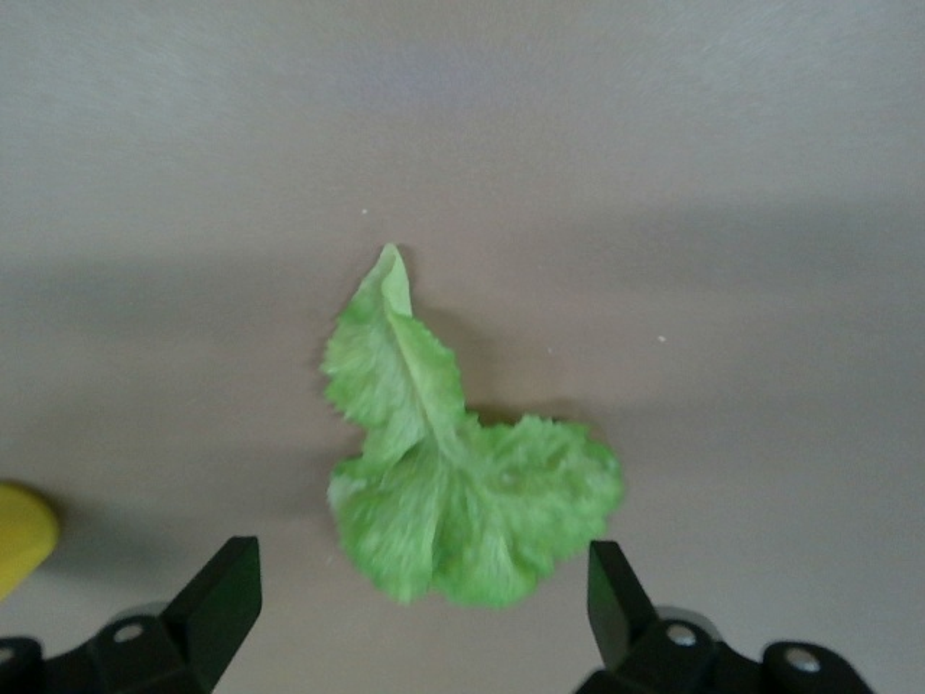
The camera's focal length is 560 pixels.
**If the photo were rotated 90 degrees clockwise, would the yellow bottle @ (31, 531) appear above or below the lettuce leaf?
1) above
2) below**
1) above

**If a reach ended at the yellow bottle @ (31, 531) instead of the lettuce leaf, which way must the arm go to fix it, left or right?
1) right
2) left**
1) right

